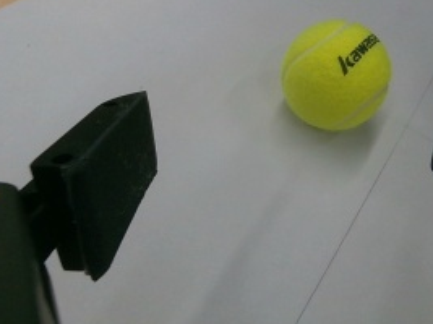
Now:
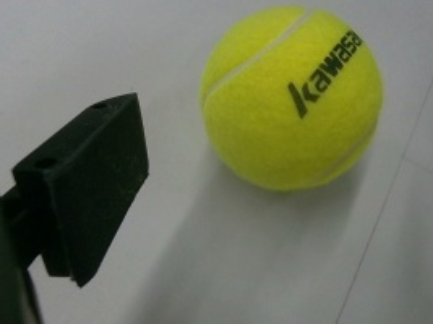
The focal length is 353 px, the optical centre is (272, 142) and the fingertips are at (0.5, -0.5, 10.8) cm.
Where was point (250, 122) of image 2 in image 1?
[316, 77]
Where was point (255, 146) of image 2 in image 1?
[316, 91]
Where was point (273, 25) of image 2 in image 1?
[329, 27]
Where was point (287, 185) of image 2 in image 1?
[332, 120]
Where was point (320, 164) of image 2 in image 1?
[353, 104]
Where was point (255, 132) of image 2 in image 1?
[318, 82]
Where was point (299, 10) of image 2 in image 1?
[344, 21]
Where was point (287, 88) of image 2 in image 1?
[337, 58]
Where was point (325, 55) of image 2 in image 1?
[358, 43]
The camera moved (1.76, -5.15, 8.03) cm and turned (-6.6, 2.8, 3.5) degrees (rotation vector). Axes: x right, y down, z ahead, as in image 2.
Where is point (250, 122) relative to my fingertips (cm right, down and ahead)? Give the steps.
Match in image 1: (316, 77)
Lens distortion: small
With the camera's turn undone = (316, 77) rotated by (6.6, -2.8, -3.5) degrees = (294, 32)
Disparity in y = 32 - 122 = -90 px
Pixels from centre = 32 - 142 = -110 px
Depth = (focal length * move down - pixels from centre * move ahead) / disparity = (353 * (-5.15) - (-110) * 8.03) / (-90) = (-1817.95 - (-883.3)) / (-90) = -934.65 / (-90) = 10.4 cm
Right of the camera = (x - centre x) * depth / focal length = (250 - 272) * 10.4 / 353 = -0.6 cm
Down from the camera = (y - centre y) * depth / focal length = (122 - 142) * 10.4 / 353 = -0.6 cm
From the fingertips = (right, down, depth) - fingertips = (-0.6, -0.6, 10.4) - (0.5, -0.5, 10.8) = (-1.1, -0.1, -0.4) cm
Between the fingers? yes
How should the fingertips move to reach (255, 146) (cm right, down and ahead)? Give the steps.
Match in image 1: (316, 91)
Lens distortion: small
With the camera's turn undone = (316, 91) rotated by (6.6, -2.8, -3.5) degrees = (295, 47)
Disparity in y = 47 - 146 = -99 px
Pixels from centre = 47 - 142 = -95 px
Depth = (focal length * move down - pixels from centre * move ahead) / disparity = (353 * (-5.15) - (-95) * 8.03) / (-99) = (-1817.95 - (-762.85)) / (-99) = -1055.1 / (-99) = 10.7 cm
Right of the camera = (x - centre x) * depth / focal length = (255 - 272) * 10.7 / 353 = -0.5 cm
Down from the camera = (y - centre y) * depth / focal length = (146 - 142) * 10.7 / 353 = 0.1 cm
From the fingertips = (right, down, depth) - fingertips = (-0.5, 0.1, 10.7) - (0.5, -0.5, 10.8) = (-1.0, 0.6, -0.1) cm
Between the fingers? yes
